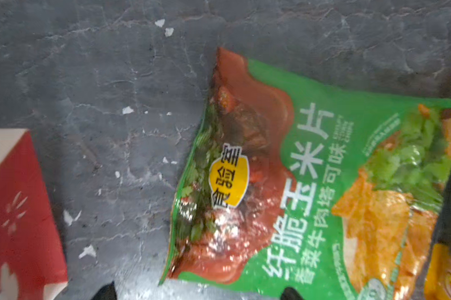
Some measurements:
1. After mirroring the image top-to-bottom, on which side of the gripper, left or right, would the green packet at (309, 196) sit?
Right
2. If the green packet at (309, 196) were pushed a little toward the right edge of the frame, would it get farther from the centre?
Yes
